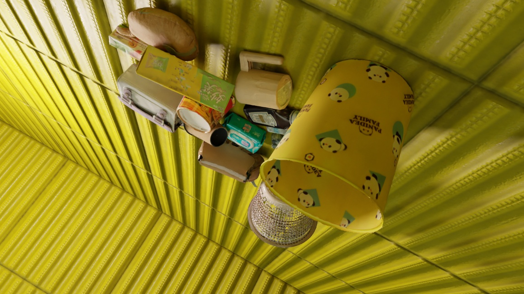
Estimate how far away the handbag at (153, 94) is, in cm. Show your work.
Edges: (117, 79), (181, 123)
Physical size: about 23.0 cm
Size in pixels = sqrt((181 - 117)^2 + (123 - 79)^2) = 78 px
Focal length: about 420 px
Depth = focal length * physical size / size in pixels = 420 * 23.0 / 78 = 123.8 cm
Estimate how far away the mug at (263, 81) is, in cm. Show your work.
Edges: (264, 53), (264, 107)
Physical size: about 11.9 cm
Size in pixels = 107 - 53 = 54 px
Depth = focal length * physical size / size in pixels = 420 * 11.9 / 54 = 92.6 cm
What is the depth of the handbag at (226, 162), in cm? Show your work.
Edges: (199, 148), (259, 172)
Physical size: about 20.0 cm
Size in pixels = sqrt((259 - 199)^2 + (172 - 148)^2) = 65 px
Depth = focal length * physical size / size in pixels = 420 * 20.0 / 65 = 129.2 cm
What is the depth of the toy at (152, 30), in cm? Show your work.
Edges: (127, 16), (198, 46)
Physical size: about 17.7 cm
Size in pixels = sqrt((198 - 127)^2 + (46 - 16)^2) = 77 px
Depth = focal length * physical size / size in pixels = 420 * 17.7 / 77 = 96.5 cm
